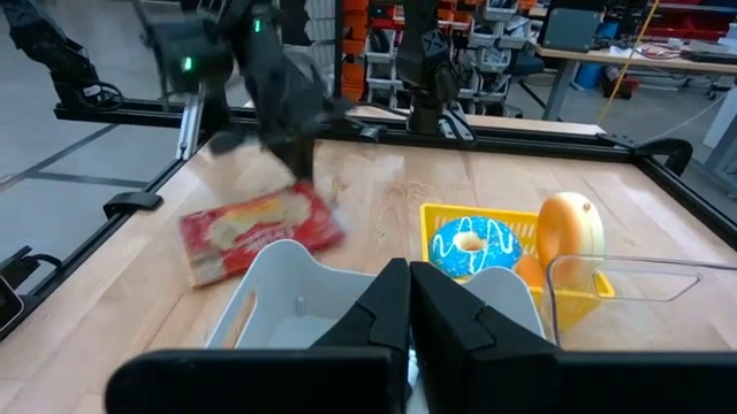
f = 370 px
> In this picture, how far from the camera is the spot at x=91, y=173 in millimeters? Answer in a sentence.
That's 2037 mm.
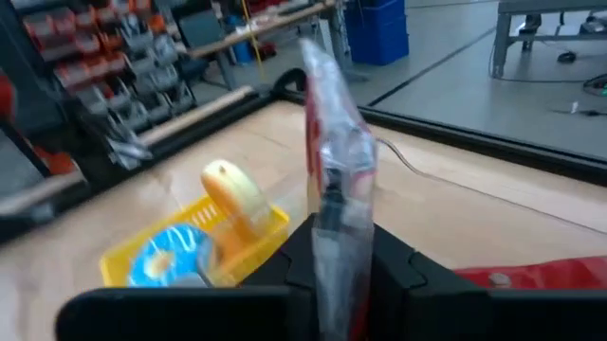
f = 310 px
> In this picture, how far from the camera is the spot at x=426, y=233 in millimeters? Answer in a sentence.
That's 290 mm.
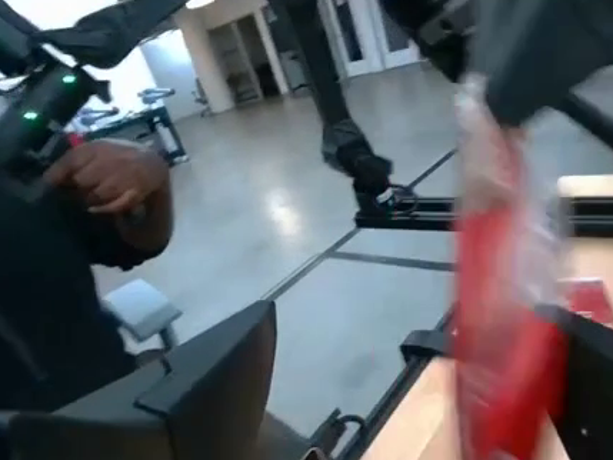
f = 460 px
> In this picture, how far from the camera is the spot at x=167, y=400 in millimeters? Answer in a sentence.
That's 63 mm.
